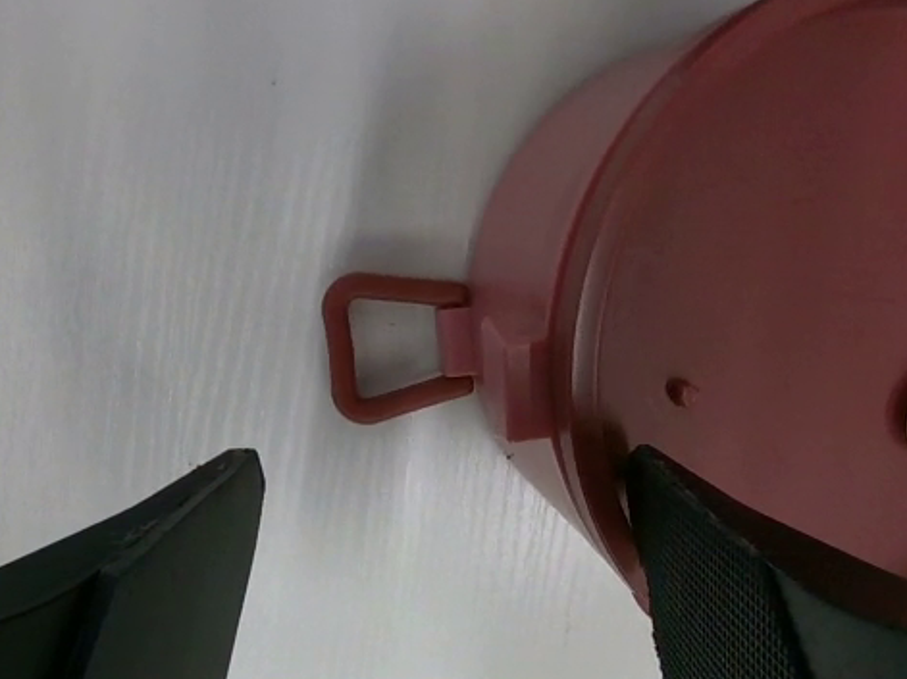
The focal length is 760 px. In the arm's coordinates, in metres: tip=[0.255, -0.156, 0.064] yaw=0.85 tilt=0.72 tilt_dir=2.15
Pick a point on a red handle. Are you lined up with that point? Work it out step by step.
Red handle: pixel (372, 287)
Spot straight below the gripper: (394, 408)
Offset right in the picture ≈ -0.006 m
Offset up in the picture ≈ 0.032 m
Picture right, in the arm's axes = (cos(yaw), sin(yaw)) = (cos(0.85), sin(0.85)) = (0.660, 0.751)
Picture up, in the arm's axes = (-sin(yaw), cos(yaw)) = (-0.751, 0.660)
Move = offset right · picture right + offset up · picture up = -0.006 · (0.660, 0.751) + 0.032 · (-0.751, 0.660) = (-0.028, 0.017) m
Goal = tip + move = (0.255, -0.156) + (-0.028, 0.017) = (0.227, -0.139) m
Length of the move = √((-0.028)² + 0.017²) = 0.033 m
Lined up (within 0.02 m)? 0.033 ≥ 0.02, so no
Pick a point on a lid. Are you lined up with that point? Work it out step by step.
Lid: pixel (803, 301)
Spot straight below the gripper: (394, 408)
Offset right in the picture ≈ 0.074 m
Offset up in the picture ≈ 0.032 m
Picture right, in the arm's axes = (cos(yaw), sin(yaw)) = (cos(0.85), sin(0.85)) = (0.660, 0.751)
Picture up, in the arm's axes = (-sin(yaw), cos(yaw)) = (-0.751, 0.660)
Move = offset right · picture right + offset up · picture up = 0.074 · (0.660, 0.751) + 0.032 · (-0.751, 0.660) = (0.025, 0.077) m
Goal = tip + move = (0.255, -0.156) + (0.025, 0.077) = (0.280, -0.079) m
Length of the move = √(0.025² + 0.077²) = 0.081 m
Lined up (within 0.02 m)? 0.081 ≥ 0.02, so no
